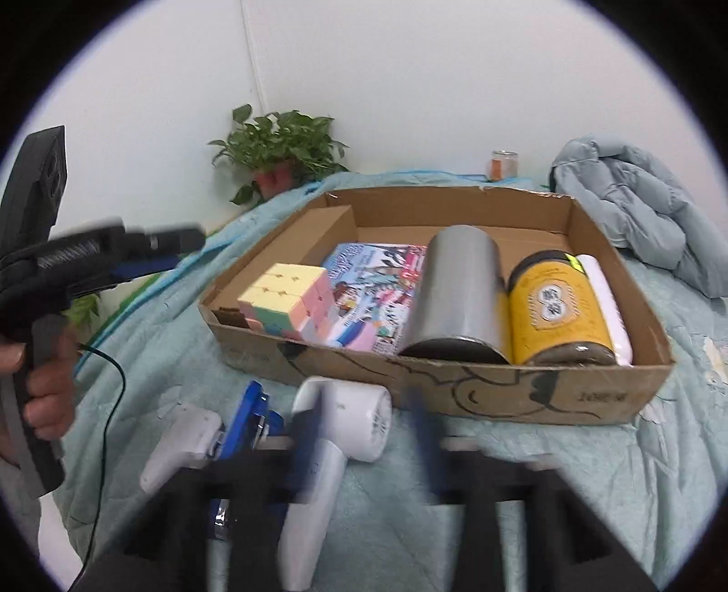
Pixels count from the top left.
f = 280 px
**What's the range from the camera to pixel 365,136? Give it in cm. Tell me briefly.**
Estimated at 82.7 cm.

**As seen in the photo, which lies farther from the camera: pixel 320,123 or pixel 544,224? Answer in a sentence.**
Pixel 320,123, it's more distant.

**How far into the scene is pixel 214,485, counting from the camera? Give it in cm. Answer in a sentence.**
Its depth is about 6.1 cm.

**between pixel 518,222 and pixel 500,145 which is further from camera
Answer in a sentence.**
Pixel 500,145 lies farther out.

